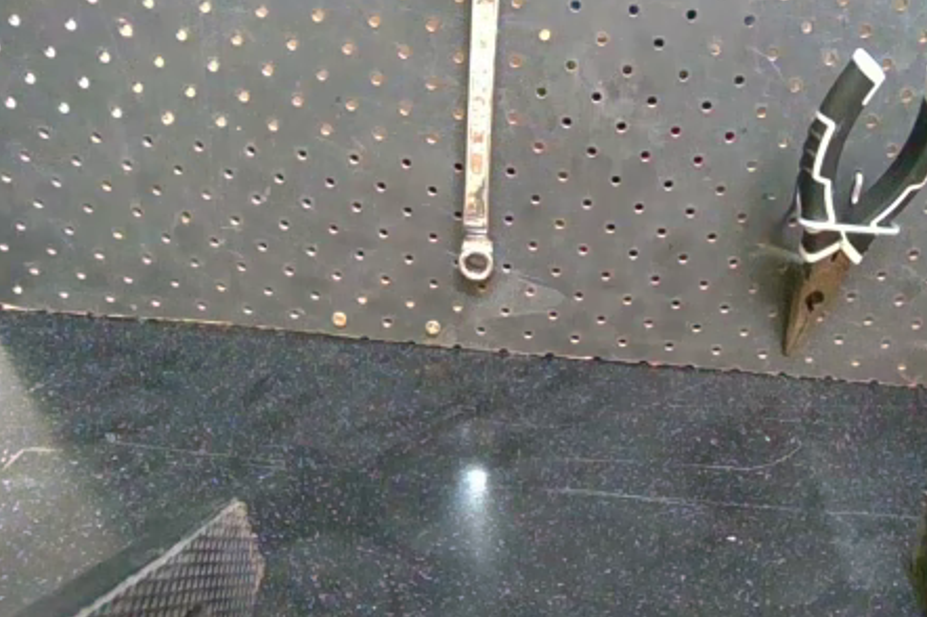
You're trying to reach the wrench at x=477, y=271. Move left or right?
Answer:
Left
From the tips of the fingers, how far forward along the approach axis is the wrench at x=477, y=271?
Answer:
Approximately 25.4 cm
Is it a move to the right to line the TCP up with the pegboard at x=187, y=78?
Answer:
Nope
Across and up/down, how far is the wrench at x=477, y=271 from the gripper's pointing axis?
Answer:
6.4 cm left; 8.0 cm down
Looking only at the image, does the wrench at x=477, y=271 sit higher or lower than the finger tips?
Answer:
Higher
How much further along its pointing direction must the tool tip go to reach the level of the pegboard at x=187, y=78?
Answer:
Approximately 25.4 cm
